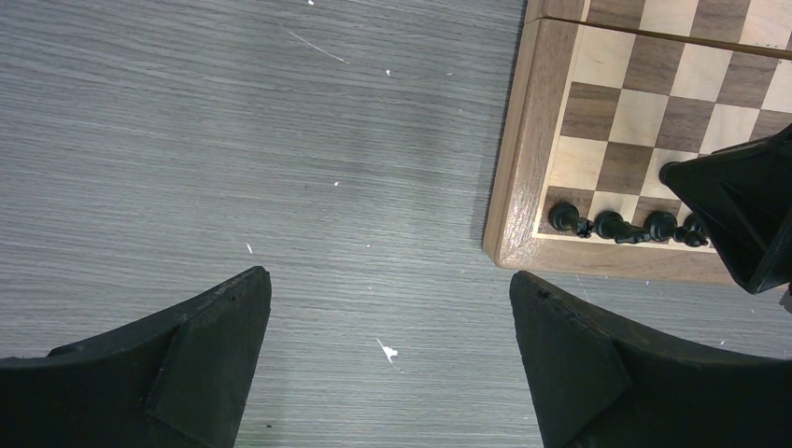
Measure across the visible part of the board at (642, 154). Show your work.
True size ≈ 14.2 cm
Edges: (621, 276), (662, 39)
Apparent size = sqrt((662 - 621)^2 + (276 - 39)^2) = 241 px
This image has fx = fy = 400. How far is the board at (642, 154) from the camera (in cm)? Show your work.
Depth = focal length * true size / apparent size = 400 * 14.2 / 241 = 23.6 cm
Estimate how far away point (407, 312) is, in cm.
28.2
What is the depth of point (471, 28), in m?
0.23
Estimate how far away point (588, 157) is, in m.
0.24
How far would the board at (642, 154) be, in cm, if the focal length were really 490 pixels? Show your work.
Depth = focal length * true size / apparent size = 490 * 14.2 / 241 = 28.9 cm
